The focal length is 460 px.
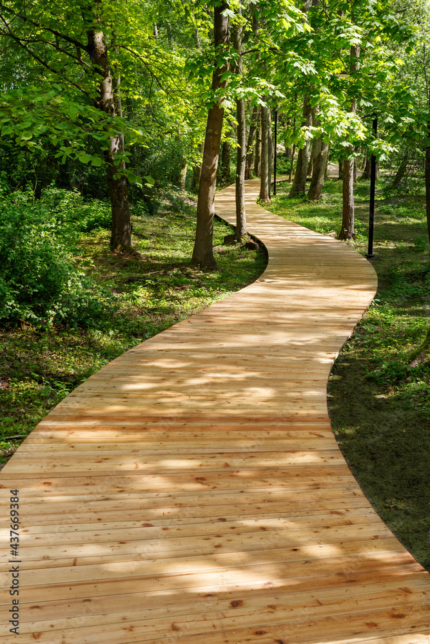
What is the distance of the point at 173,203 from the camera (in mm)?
17578

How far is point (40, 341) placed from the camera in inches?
244

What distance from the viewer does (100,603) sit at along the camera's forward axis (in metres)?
2.33

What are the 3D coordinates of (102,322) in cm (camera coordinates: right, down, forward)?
(-179, 1, 724)

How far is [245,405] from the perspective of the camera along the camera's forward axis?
443 centimetres

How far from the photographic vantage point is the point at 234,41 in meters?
12.9

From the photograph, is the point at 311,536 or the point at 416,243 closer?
the point at 311,536

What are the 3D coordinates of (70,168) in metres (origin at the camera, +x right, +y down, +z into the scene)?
(-4.21, -4.49, 13.32)

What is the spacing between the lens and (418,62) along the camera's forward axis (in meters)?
19.1

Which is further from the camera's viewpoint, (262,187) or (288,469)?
(262,187)

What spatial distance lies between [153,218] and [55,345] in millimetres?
10378

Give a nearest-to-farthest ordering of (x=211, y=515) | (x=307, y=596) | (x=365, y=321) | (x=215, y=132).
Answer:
(x=307, y=596), (x=211, y=515), (x=365, y=321), (x=215, y=132)

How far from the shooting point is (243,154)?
12594 millimetres

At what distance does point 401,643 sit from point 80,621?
5.12 ft

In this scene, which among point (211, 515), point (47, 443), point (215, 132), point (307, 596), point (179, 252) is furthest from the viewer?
point (179, 252)

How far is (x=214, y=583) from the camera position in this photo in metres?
2.47

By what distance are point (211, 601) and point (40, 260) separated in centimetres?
543

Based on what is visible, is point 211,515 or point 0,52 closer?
point 211,515

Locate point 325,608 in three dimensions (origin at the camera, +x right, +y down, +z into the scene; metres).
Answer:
(0.57, 1.49, 2.37)

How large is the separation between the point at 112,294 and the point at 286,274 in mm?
3643

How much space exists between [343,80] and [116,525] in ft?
32.4

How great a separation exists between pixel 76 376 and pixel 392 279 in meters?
7.27

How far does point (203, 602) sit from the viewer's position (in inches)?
93.2
